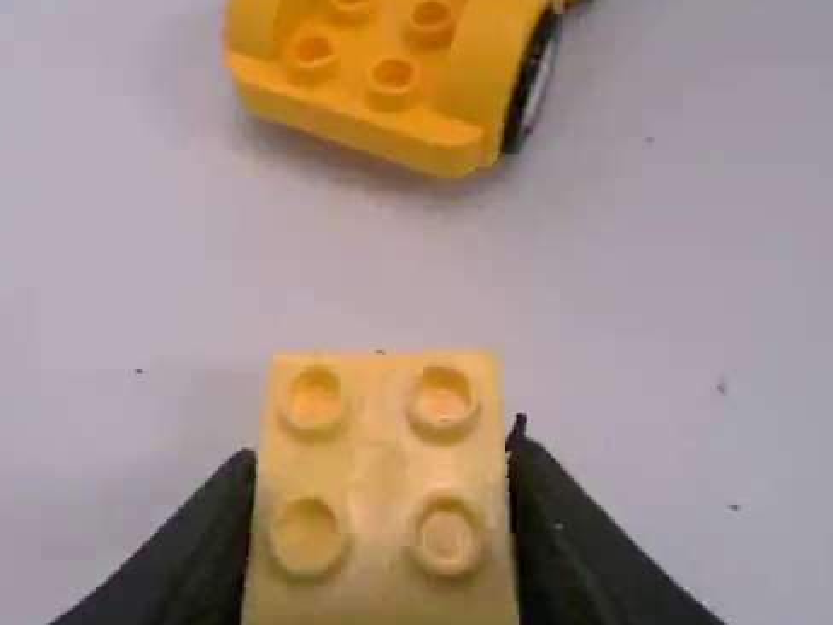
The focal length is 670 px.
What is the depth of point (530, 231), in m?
0.124
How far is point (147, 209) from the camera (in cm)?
13.3
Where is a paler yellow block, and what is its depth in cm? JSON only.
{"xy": [381, 540], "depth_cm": 8.1}
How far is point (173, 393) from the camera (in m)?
0.113
